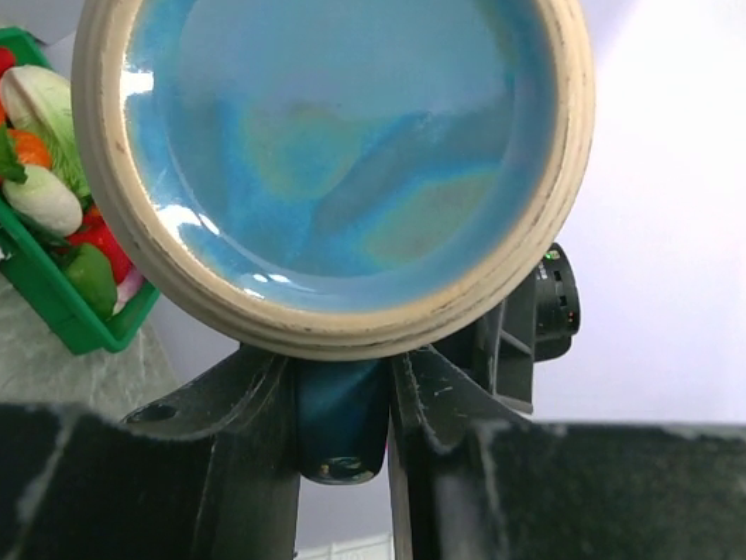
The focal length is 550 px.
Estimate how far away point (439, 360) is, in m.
0.101
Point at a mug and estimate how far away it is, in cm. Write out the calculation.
Position in the image: (334, 98)
Endpoints: (76, 131), (591, 131)
Apparent size = 591 - 76 = 515 px
Real size ≈ 7.9 cm
Distance = focal length * real size / apparent size = 550 * 7.9 / 515 = 8.4 cm
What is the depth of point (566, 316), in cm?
30.9
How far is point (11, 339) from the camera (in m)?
0.576
